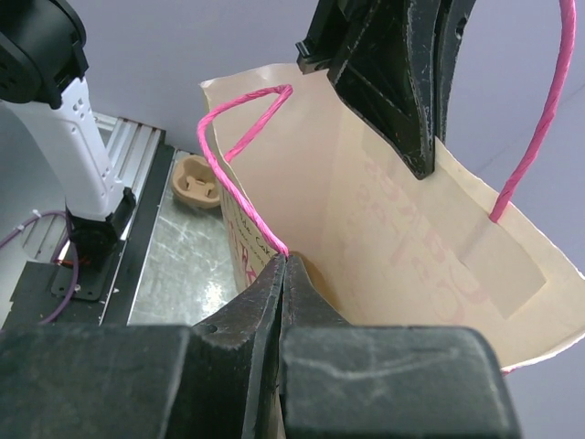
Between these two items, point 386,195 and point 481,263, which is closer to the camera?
point 481,263

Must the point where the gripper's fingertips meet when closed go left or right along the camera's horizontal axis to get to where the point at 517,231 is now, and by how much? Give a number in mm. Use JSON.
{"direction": "right", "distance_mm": 113}

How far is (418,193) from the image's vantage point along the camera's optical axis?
234 mm

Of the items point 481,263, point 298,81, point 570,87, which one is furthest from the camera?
point 570,87

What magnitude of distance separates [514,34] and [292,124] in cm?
53.8

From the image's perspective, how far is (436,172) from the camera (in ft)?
0.704

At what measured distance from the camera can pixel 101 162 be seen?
0.443 metres

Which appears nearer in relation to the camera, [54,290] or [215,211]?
[54,290]

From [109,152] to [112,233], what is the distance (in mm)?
273

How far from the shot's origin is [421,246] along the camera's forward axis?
240mm

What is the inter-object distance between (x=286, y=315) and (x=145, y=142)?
773mm

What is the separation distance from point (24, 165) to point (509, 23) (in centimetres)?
86.3

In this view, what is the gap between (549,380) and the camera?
2.078 ft

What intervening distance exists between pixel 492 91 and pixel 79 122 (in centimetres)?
70.1

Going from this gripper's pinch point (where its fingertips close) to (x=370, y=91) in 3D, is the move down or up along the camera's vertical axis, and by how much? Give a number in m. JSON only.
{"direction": "up", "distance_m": 0.093}

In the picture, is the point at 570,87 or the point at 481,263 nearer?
the point at 481,263

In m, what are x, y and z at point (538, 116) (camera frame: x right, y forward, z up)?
(0.498, 0.741, 0.210)

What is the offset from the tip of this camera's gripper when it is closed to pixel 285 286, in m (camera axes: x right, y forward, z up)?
(0.001, -0.042, -0.002)

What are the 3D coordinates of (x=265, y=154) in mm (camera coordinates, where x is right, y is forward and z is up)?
(-27, 285, 50)

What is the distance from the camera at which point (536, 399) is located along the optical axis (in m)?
0.648

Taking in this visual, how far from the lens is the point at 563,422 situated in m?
0.599

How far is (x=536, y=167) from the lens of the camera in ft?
2.440

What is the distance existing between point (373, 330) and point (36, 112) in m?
0.431

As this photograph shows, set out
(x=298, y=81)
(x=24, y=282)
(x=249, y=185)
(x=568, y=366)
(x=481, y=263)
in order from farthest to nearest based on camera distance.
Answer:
(x=568, y=366)
(x=24, y=282)
(x=249, y=185)
(x=298, y=81)
(x=481, y=263)

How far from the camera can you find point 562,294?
0.160 m

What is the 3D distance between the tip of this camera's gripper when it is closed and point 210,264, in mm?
565

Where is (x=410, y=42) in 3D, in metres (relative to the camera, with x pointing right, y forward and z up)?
(0.053, 0.169, 0.083)
